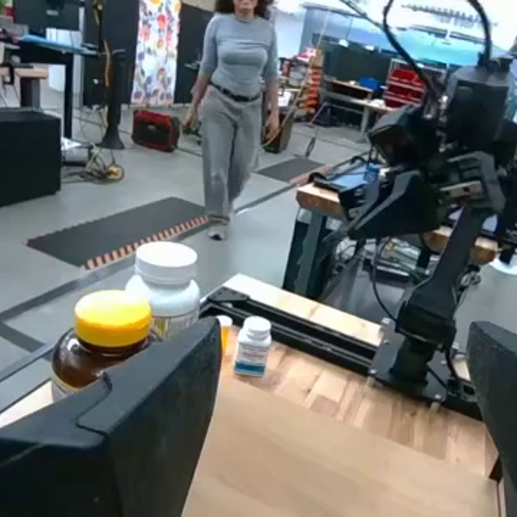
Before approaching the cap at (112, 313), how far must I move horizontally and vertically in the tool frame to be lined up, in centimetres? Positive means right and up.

[-13.9, -7.8]

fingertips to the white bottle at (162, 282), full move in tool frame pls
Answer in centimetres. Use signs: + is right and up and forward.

[-13.6, -9.4, 26.5]

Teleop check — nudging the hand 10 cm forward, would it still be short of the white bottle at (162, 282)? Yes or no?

yes

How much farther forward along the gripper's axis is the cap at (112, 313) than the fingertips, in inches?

6.8

